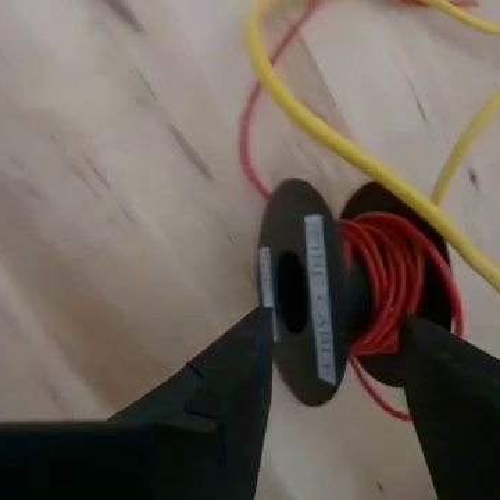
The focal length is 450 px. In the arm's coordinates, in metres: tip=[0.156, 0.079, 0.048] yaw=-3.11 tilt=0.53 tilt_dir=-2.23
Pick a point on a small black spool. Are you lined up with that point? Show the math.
Small black spool: pixel (320, 310)
Where the gripper would land: (319, 322)
Offset right in the picture ≈ 0.002 m
Offset up in the picture ≈ 0.003 m
Picture right, in the arm's axes = (cos(yaw), sin(yaw)) = (cos(-3.11), sin(-3.11)) = (-1.000, -0.032)
Picture up, in the arm's axes = (-sin(yaw), cos(yaw)) = (0.032, -1.000)
Move = offset right × picture right + offset up × picture up = 0.002 × (-1.000, -0.032) + 0.003 × (0.032, -1.000) = (-0.002, -0.003) m
Target = tip + move = (0.156, 0.079) + (-0.002, -0.003) = (0.154, 0.076) m
Distance to move = √((-0.002)² + (-0.003)²) = 0.004 m
Lined up (within 0.02 m)? 0.004 < 0.02, so yes
